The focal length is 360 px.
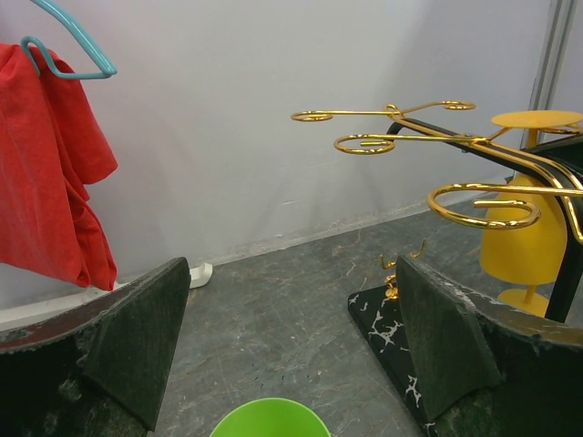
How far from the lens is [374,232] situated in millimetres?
719

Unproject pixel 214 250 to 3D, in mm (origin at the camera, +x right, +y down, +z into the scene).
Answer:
(-155, 62, 667)

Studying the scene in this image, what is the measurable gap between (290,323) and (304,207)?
0.239 metres

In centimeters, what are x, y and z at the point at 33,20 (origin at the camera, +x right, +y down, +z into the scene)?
(-33.9, -25.4, 45.3)

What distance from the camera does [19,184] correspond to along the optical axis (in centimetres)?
32.3

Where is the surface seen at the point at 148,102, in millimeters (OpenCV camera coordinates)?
(-223, -173, 529)

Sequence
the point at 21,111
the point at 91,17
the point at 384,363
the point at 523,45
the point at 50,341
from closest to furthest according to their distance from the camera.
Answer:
the point at 50,341, the point at 21,111, the point at 384,363, the point at 91,17, the point at 523,45

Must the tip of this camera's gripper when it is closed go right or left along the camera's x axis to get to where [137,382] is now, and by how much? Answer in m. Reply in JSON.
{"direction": "left", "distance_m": 0.042}

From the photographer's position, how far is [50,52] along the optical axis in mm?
293

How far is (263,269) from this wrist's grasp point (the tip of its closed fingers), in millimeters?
509

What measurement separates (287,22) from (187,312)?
0.479 meters

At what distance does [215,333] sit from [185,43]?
16.75 inches

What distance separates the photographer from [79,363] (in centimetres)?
7.3

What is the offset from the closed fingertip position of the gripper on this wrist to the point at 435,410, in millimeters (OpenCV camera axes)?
(45, 39, -42)

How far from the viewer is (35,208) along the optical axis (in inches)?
12.79

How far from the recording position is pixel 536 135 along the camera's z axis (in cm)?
34.7

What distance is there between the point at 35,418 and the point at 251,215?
597 mm

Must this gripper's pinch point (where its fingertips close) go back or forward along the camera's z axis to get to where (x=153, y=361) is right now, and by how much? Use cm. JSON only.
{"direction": "back", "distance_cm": 3.9}

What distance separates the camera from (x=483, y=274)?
1.885ft

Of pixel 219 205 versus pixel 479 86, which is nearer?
pixel 219 205

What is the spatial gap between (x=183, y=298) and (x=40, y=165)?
258 millimetres

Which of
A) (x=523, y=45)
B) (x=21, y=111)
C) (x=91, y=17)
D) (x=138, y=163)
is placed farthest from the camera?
(x=523, y=45)

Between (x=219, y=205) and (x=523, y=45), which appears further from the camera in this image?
(x=523, y=45)

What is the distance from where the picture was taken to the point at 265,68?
55.7cm

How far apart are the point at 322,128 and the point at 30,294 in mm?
579

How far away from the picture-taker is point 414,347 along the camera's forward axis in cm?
12.5

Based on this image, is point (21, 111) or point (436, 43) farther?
point (436, 43)
